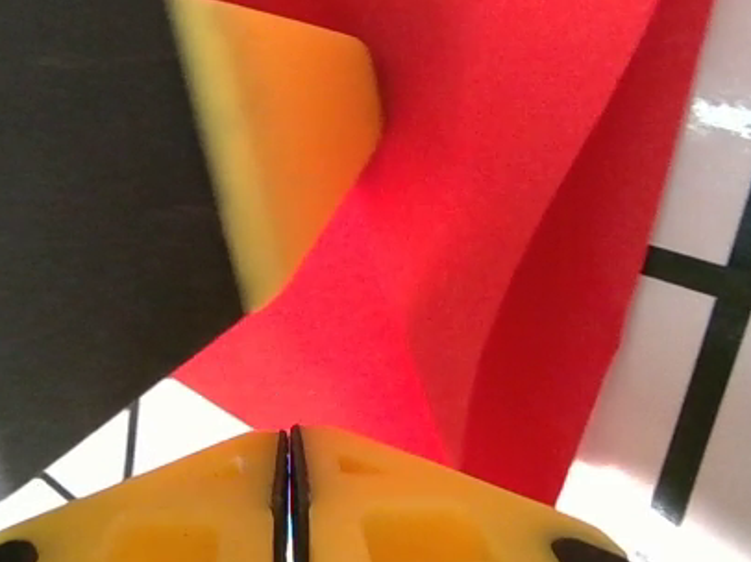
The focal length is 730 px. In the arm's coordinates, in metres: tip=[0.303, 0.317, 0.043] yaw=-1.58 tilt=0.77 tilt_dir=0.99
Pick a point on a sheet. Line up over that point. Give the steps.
Sheet: at (515, 78)
Going straight down, the gripper lands at: (407, 400)
Gap right in the image ≈ 0.018 m
Gap up in the image ≈ 0.049 m
Image right, in the arm's axes = (cos(yaw), sin(yaw)) = (cos(-1.58), sin(-1.58)) = (-0.009, -1.000)
Image up, in the arm's axes = (-sin(yaw), cos(yaw)) = (1.000, -0.009)
Move = gap right · image right + gap up · image up = 0.018 · (-0.009, -1.000) + 0.049 · (1.000, -0.009) = (0.049, -0.018) m
Goal = tip + move = (0.303, 0.317) + (0.049, -0.018) = (0.352, 0.299) m
Distance to move = √(0.049² + (-0.018)²) = 0.052 m
Lined up before moving (within 0.02 m)? 0.052 ≥ 0.02, so no
